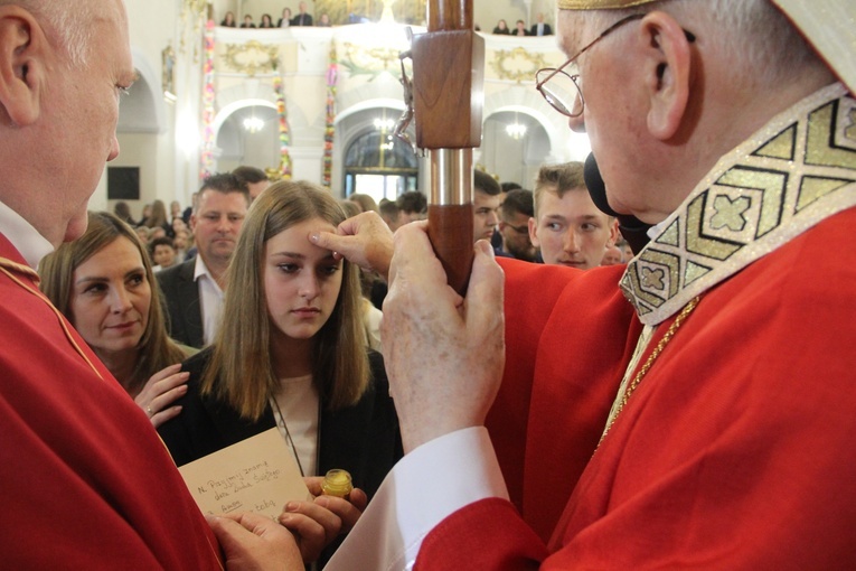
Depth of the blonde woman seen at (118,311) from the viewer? Roughly 190.5 cm.
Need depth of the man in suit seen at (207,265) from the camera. The camera is 257.5 cm from the man in suit seen at (207,265).
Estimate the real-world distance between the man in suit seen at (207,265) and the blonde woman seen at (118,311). Looks like 67.8 cm.
